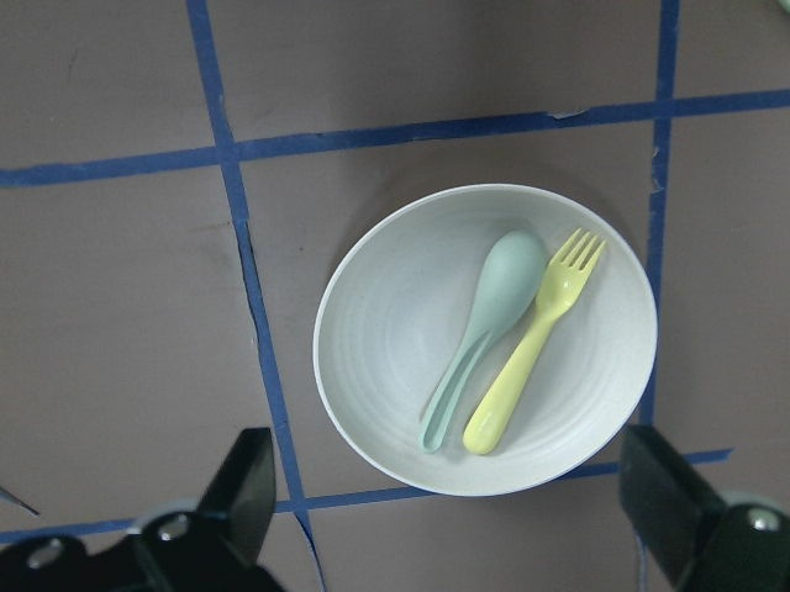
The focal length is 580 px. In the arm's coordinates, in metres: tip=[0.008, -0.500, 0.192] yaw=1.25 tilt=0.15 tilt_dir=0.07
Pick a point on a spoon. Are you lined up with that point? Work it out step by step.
Spoon: at (514, 265)
Spot straight below the gripper: (412, 251)
Offset right in the image ≈ 0.057 m
Offset up in the image ≈ -0.005 m
Image right, in the arm's axes = (cos(yaw), sin(yaw)) = (cos(1.25), sin(1.25)) = (0.315, 0.949)
Image up, in the arm's axes = (-sin(yaw), cos(yaw)) = (-0.949, 0.315)
Move = offset right × image right + offset up × image up = 0.057 × (0.315, 0.949) + (-0.005) × (-0.949, 0.315) = (0.023, 0.053) m
New position = tip + move = (0.008, -0.500) + (0.023, 0.053) = (0.031, -0.447) m
Distance to move = √(0.023² + 0.053²) = 0.058 m
Lined up (within 0.02 m)? 0.058 ≥ 0.02, so no
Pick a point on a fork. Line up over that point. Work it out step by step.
Fork: at (569, 270)
Spot straight below the gripper: (412, 251)
Offset right in the image ≈ 0.090 m
Offset up in the image ≈ -0.011 m
Image right, in the arm's axes = (cos(yaw), sin(yaw)) = (cos(1.25), sin(1.25)) = (0.315, 0.949)
Image up, in the arm's axes = (-sin(yaw), cos(yaw)) = (-0.949, 0.315)
Move = offset right × image right + offset up × image up = 0.090 × (0.315, 0.949) + (-0.011) × (-0.949, 0.315) = (0.039, 0.082) m
New position = tip + move = (0.008, -0.500) + (0.039, 0.082) = (0.047, -0.418) m
Distance to move = √(0.039² + 0.082²) = 0.091 m
Lined up before moving (within 0.02 m)? 0.091 ≥ 0.02, so no
